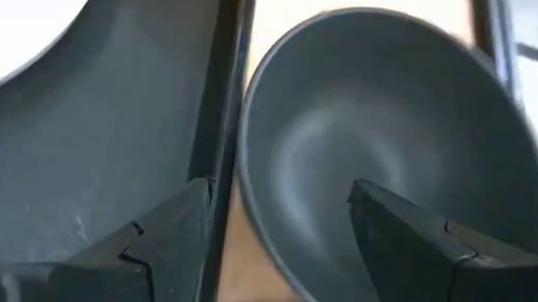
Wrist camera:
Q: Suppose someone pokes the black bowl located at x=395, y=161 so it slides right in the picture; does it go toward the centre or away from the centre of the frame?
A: away from the centre
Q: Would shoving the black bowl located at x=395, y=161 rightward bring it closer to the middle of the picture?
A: no
